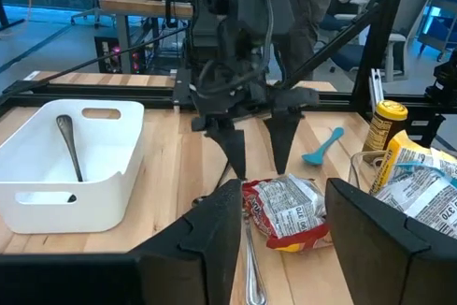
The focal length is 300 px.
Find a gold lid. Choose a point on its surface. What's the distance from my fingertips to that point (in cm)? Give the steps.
Where the fingertips would meet: at (288, 192), depth: about 11.0 cm
Gold lid: at (391, 108), depth: about 48.9 cm
Ahead = object depth - fingertip depth = 48.9 - 11.0 = 37.9 cm
Right of the fingertips: about 20.1 cm
Down from the fingertips: about -6.9 cm
Straight-line distance = sqrt(ahead^2 + right^2 + down^2) = sqrt(37.9^2 + 20.1^2 + (-6.9)^2) = 43.5 cm
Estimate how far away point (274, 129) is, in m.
0.370
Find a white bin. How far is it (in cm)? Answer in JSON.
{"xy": [110, 154], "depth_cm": 47.7}
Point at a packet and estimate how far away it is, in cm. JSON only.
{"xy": [284, 201], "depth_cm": 36.4}
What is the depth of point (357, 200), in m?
0.085
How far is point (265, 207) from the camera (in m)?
0.365
